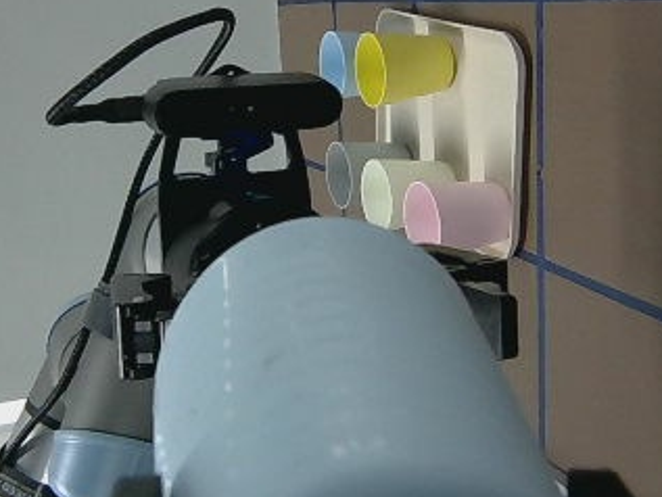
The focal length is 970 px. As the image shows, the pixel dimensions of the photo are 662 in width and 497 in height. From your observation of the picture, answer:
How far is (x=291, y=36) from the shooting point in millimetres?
1441

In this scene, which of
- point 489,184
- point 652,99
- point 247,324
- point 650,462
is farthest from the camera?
point 489,184

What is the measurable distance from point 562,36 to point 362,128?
45.8 cm

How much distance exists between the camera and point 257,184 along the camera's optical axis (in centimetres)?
42.6

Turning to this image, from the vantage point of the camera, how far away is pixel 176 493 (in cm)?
14.1

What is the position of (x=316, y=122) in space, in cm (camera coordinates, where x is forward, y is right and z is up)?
(43.8, -0.7, 5.7)

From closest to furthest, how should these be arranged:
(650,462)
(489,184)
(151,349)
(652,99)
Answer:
(151,349)
(652,99)
(650,462)
(489,184)

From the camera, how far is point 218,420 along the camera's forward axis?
0.143 metres

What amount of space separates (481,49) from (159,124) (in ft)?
1.882

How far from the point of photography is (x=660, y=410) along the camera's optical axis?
77.2cm

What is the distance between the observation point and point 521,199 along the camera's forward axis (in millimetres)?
905

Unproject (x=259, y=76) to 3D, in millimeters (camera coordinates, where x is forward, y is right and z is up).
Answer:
(439, -32, 79)

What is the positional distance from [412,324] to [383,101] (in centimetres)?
83.9

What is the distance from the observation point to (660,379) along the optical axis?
2.510ft

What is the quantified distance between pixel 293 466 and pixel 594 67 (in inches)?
27.78

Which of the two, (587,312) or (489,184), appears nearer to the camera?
(587,312)

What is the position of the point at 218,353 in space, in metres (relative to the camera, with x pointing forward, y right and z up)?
(0.159, -0.018, -0.017)

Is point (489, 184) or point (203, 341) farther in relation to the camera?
point (489, 184)

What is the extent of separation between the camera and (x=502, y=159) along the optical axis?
0.923m

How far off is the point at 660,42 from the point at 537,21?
15.9cm

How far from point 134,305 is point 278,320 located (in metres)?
0.194

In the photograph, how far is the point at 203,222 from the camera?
0.416m

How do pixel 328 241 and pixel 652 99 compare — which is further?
pixel 652 99
